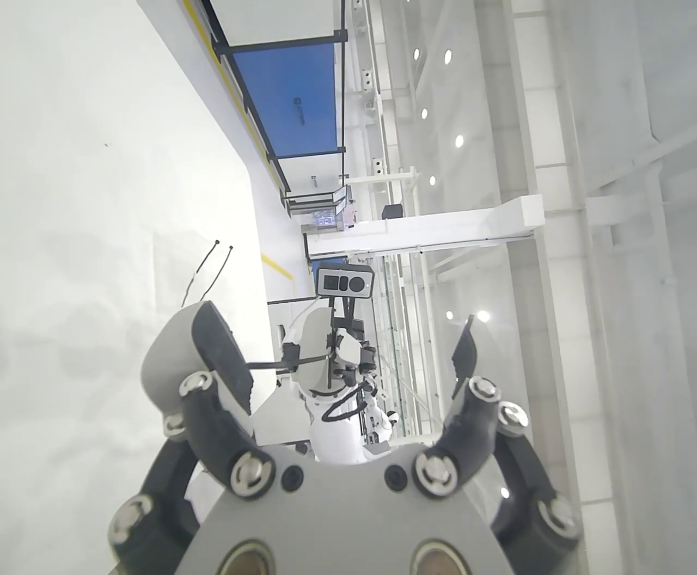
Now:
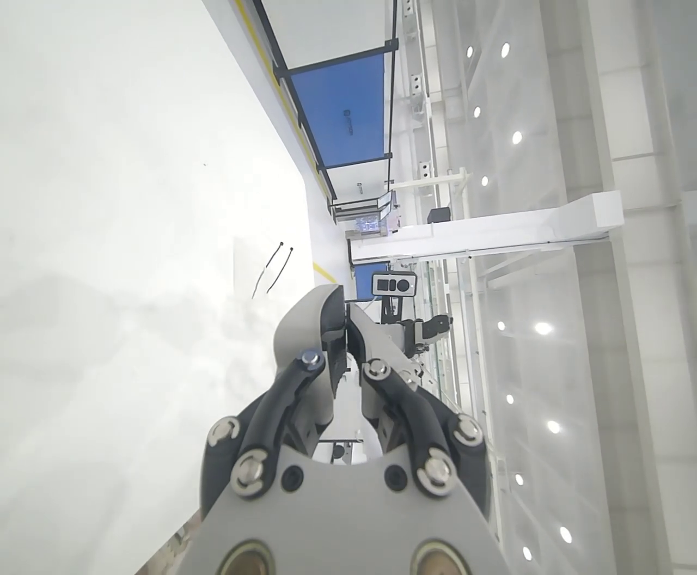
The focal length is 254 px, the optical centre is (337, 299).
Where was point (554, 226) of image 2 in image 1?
[491, 225]
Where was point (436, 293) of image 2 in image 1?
[392, 286]
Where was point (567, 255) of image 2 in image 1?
[501, 250]
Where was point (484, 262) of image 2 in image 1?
[433, 257]
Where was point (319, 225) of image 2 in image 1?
[272, 218]
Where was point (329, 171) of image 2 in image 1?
[280, 161]
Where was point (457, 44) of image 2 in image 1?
[404, 44]
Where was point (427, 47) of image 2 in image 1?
[376, 44]
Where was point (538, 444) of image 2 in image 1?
hidden
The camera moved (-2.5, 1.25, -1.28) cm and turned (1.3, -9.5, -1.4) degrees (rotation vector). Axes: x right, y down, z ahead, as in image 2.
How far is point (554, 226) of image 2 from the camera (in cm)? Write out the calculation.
In image 1: (491, 225)
Lens distortion: too large to triangulate
Depth by eye ~ 246.0 cm
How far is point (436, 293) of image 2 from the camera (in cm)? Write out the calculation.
In image 1: (392, 286)
Lens distortion: small
Without the rotation = (392, 286) rotated by (-1.3, 9.5, 1.4) degrees = (438, 293)
Shift in x = 438 - 436 = 2 px, too small to triangulate
Depth by eye ~ 488.9 cm
